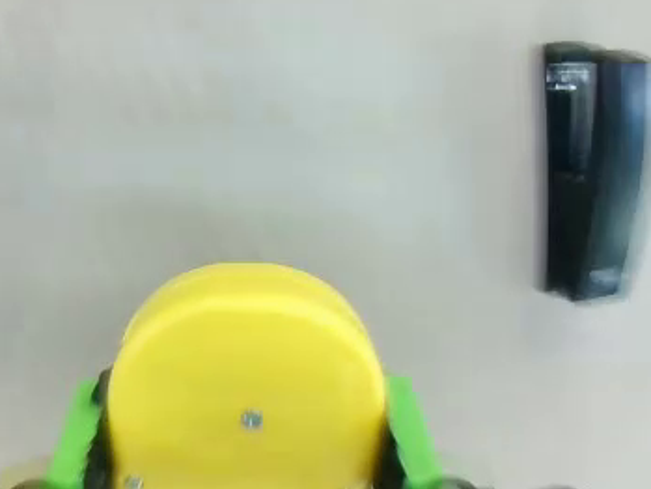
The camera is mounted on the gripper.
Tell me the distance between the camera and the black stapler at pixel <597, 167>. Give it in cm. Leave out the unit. 27.8
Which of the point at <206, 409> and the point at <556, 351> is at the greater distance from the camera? point at <556, 351>
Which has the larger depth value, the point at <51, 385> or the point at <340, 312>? point at <51, 385>
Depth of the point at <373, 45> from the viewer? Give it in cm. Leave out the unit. 28.8
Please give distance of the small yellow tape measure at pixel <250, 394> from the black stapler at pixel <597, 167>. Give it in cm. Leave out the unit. 21.3
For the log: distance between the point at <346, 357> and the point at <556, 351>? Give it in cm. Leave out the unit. 25.7
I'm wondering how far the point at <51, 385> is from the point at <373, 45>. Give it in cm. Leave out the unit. 21.0
